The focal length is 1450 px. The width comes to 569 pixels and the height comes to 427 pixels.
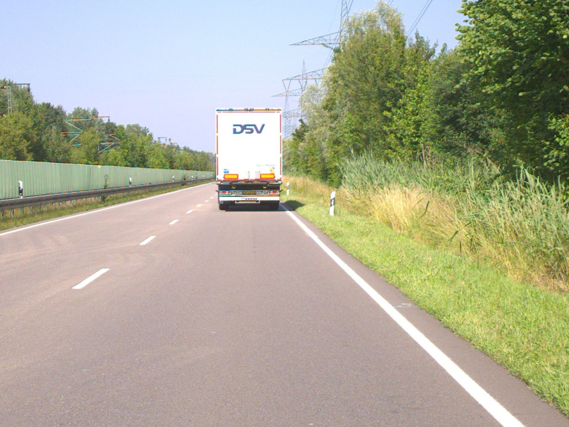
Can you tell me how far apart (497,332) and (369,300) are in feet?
13.9

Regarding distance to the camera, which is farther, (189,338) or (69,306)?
(69,306)

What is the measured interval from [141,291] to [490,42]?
14782 mm

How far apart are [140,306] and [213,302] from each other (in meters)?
0.98

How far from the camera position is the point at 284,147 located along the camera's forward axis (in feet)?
181

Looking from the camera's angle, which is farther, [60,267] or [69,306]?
[60,267]

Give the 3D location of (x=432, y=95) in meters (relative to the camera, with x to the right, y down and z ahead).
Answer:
(5.79, -4.59, 56.92)

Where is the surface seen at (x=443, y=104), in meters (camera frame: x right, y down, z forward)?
(5.27, -3.59, 48.12)

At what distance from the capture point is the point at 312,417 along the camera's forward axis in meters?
9.21

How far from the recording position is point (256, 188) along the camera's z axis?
5534cm

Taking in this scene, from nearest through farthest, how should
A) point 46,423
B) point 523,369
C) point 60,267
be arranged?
point 46,423, point 523,369, point 60,267

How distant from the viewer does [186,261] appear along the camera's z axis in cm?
2449

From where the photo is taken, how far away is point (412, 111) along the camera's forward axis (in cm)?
6809

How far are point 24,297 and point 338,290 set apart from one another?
4.03 metres

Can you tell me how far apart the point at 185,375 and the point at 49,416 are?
2.02m

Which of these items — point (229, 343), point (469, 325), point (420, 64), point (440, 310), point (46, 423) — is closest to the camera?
point (46, 423)

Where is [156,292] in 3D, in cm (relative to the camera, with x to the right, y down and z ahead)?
(-163, 99, 1839)

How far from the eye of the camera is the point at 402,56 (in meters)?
69.8

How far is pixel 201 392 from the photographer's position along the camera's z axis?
33.7 ft

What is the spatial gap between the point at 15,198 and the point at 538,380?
109 ft

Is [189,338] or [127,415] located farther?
[189,338]

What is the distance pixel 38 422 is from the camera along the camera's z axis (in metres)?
8.94

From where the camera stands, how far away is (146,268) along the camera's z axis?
22987 millimetres
